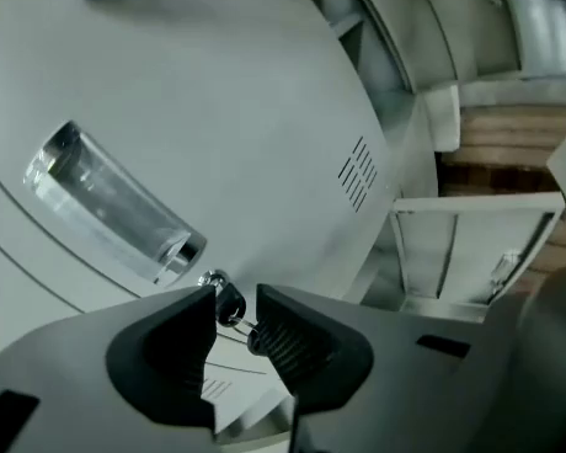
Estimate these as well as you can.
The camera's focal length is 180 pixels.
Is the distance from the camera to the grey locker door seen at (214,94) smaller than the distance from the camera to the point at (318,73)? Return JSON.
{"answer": true}
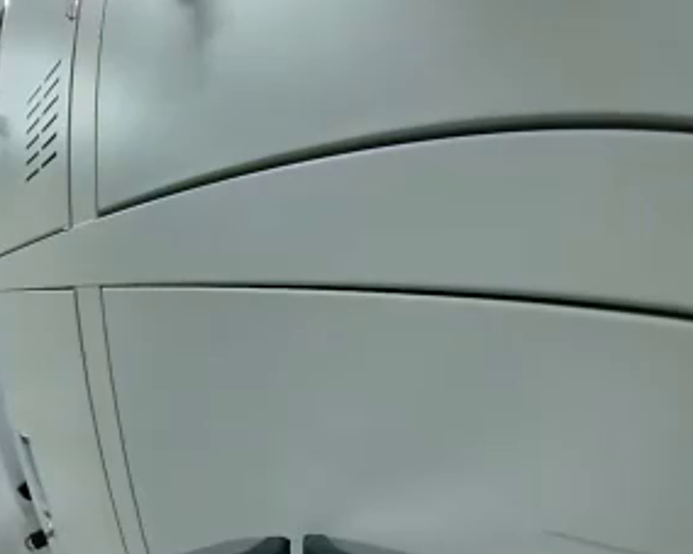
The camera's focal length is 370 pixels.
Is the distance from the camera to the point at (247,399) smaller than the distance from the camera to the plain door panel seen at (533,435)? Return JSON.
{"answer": false}
